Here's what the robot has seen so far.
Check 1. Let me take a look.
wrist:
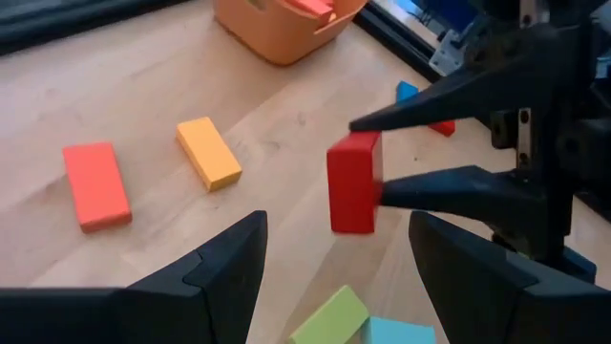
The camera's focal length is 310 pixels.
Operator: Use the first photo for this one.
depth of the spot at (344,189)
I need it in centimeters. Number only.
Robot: 10.4
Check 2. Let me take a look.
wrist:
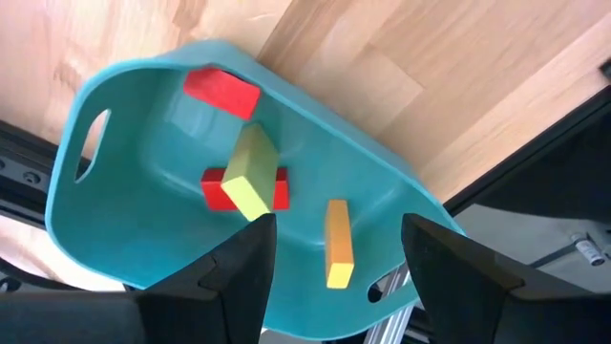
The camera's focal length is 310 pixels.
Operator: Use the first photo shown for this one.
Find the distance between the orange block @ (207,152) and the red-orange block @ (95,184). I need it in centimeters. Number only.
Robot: 8.1
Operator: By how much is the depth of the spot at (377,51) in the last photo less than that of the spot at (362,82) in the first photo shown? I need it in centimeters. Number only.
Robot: 24.4
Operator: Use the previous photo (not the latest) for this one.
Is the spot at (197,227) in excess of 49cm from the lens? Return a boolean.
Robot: False
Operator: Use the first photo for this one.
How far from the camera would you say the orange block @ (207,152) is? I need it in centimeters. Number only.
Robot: 25.4
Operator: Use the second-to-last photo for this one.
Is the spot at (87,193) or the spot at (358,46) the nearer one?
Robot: spot at (87,193)
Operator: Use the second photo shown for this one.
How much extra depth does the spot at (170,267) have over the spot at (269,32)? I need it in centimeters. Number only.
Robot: 3.2
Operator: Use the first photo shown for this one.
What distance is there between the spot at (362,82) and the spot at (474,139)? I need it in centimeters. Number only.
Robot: 19.8
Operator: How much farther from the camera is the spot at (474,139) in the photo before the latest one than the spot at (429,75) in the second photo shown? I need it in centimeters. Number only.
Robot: 27.9
